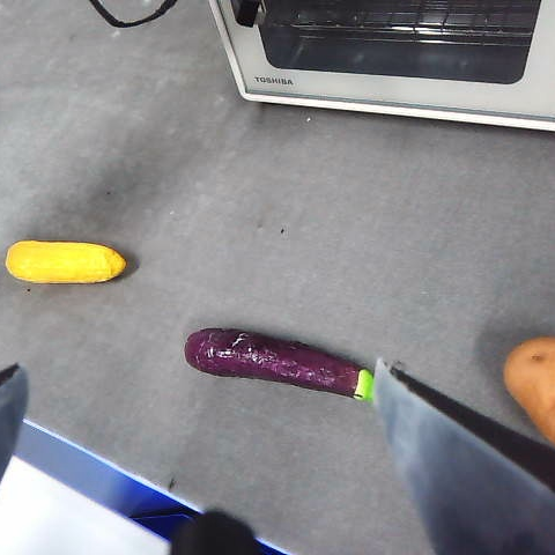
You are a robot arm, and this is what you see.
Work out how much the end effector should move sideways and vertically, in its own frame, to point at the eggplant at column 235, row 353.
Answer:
2.3 cm to the right, 13.5 cm down
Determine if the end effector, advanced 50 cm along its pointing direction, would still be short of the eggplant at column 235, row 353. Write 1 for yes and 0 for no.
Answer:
0
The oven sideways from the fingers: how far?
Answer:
21.1 cm to the right
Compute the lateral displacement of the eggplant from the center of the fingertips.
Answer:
2.3 cm to the right
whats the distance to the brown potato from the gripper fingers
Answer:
29.4 cm
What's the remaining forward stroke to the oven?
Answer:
34.3 cm
